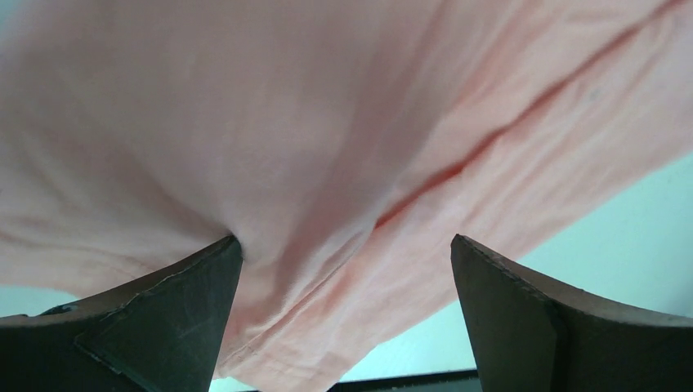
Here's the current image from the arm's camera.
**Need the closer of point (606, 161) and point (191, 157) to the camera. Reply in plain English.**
Of point (606, 161) and point (191, 157), nearest the camera position is point (191, 157).

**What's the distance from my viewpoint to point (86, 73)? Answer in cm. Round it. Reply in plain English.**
The distance from the camera to point (86, 73) is 10 cm.

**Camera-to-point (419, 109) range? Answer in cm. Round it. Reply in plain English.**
In camera coordinates, point (419, 109) has a depth of 14 cm.

